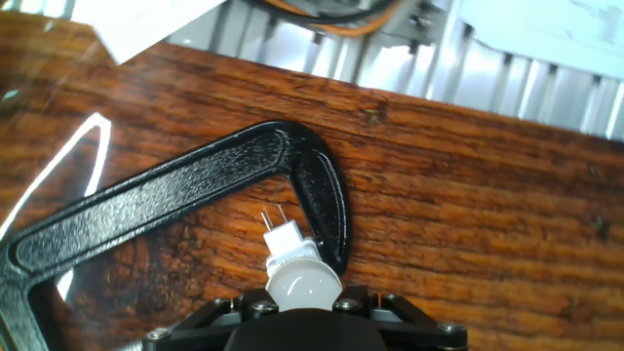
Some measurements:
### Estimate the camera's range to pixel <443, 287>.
It's roughly 14.7 in from the lens.

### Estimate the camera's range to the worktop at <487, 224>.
It's roughly 14.7 in from the lens.

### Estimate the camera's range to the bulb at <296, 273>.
It's roughly 9.7 in from the lens.

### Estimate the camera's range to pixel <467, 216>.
It's roughly 14.7 in from the lens.

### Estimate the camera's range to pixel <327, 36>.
It's roughly 14.4 in from the lens.

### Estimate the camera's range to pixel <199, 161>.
It's roughly 13.9 in from the lens.

